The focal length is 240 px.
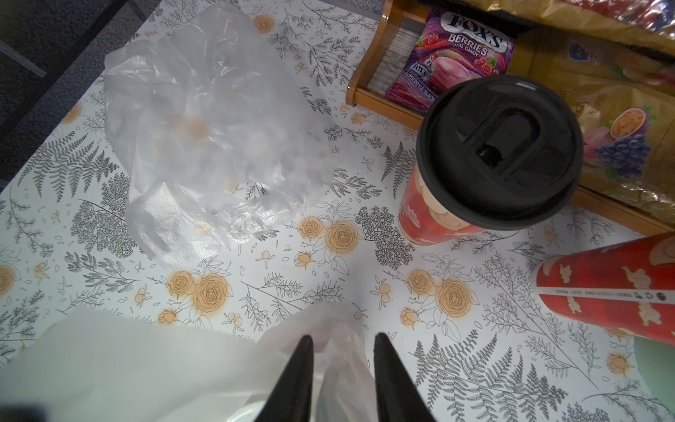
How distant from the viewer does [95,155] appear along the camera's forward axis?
1.131 feet

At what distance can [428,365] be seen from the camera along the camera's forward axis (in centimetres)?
25.9

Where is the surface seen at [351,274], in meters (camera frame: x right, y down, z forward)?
(0.013, 0.070, 0.286)

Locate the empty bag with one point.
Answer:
(205, 128)

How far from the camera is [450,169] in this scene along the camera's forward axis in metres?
0.128

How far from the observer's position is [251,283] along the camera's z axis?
28.9cm

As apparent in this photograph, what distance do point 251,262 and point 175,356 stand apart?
0.416 ft

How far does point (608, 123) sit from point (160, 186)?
0.503 m

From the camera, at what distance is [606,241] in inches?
11.20

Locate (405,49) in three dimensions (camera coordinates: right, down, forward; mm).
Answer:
(100, -236, 364)

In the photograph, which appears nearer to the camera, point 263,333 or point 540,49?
point 263,333

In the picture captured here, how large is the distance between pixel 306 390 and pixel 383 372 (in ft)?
0.097

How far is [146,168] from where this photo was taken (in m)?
0.268

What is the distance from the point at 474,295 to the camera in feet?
0.902

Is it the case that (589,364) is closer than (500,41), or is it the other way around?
(589,364)

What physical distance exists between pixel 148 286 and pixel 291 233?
18.8cm

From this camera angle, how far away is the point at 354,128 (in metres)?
0.337

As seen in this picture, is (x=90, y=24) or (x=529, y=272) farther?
(x=90, y=24)
